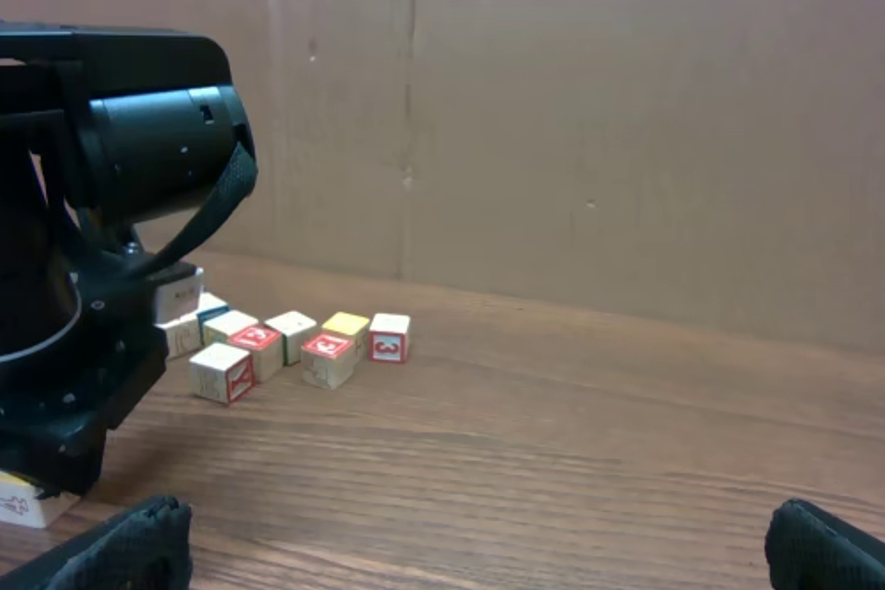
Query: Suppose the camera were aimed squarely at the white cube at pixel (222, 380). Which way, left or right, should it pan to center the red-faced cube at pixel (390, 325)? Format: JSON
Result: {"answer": "right"}
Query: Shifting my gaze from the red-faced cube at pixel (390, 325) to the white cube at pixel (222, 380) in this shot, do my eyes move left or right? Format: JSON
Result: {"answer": "left"}
